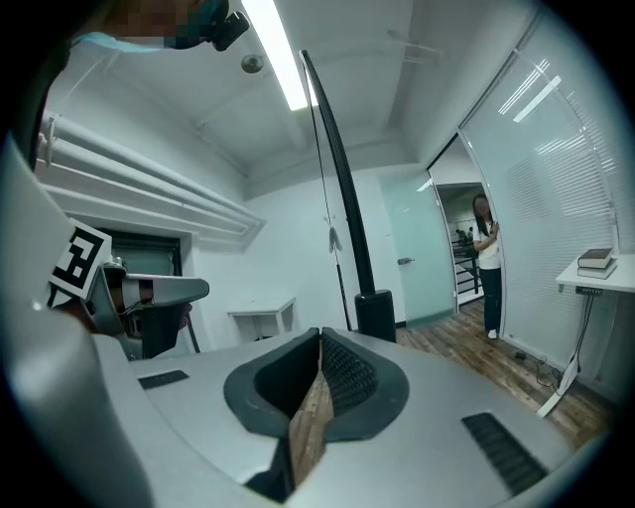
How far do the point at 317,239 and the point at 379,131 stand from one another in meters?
2.249

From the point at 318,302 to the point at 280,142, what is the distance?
2.764 meters

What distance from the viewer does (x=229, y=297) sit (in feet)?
6.314

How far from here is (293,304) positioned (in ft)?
7.322

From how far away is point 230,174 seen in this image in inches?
84.24

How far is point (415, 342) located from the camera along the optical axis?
4.925 feet

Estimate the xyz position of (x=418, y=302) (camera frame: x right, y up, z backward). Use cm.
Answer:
(141.6, -68.7, -186.3)

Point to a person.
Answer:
(487, 263)

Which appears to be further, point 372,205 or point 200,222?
point 372,205

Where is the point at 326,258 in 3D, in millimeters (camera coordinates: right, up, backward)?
(111, -63, -2141)

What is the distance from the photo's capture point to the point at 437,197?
1837 mm

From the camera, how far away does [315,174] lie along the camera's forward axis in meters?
2.305

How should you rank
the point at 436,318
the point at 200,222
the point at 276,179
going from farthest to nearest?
the point at 276,179 > the point at 436,318 > the point at 200,222

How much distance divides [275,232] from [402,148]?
2.579m

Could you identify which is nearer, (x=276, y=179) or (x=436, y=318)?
(x=436, y=318)

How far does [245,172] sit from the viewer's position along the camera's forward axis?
2.493 m

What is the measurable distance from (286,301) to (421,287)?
1.918 metres

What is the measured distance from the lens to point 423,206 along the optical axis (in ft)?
6.156
